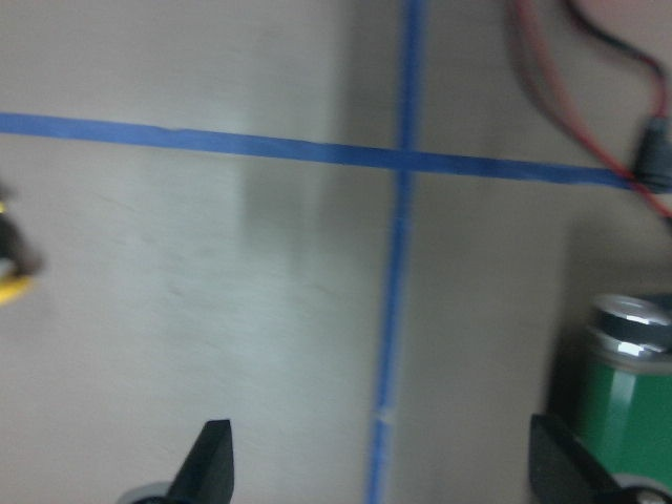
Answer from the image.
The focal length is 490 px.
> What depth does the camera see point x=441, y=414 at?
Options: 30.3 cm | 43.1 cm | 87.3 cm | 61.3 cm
30.3 cm
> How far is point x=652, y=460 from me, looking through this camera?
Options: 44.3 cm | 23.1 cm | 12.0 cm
23.1 cm
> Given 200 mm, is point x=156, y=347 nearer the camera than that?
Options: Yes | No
No
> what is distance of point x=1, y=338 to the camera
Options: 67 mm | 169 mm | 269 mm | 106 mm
269 mm
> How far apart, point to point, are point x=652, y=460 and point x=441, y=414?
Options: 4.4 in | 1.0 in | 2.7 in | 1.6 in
4.4 in
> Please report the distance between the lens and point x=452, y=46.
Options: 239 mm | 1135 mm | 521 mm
239 mm
